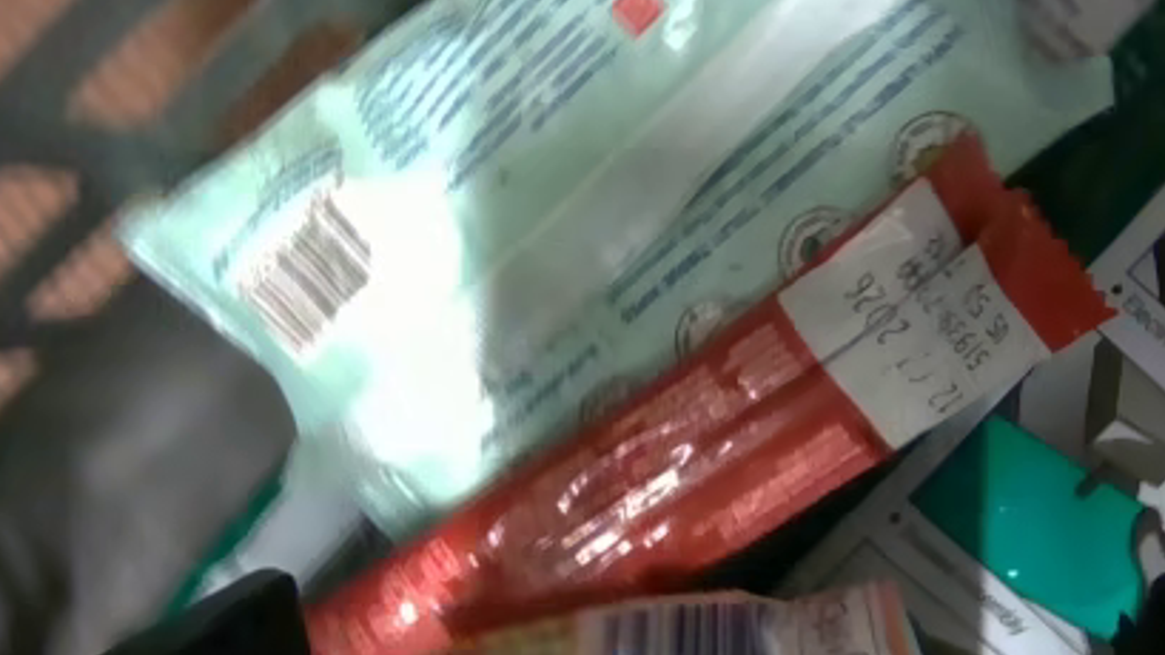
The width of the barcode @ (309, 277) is 12mm.
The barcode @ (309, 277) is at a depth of 131mm.
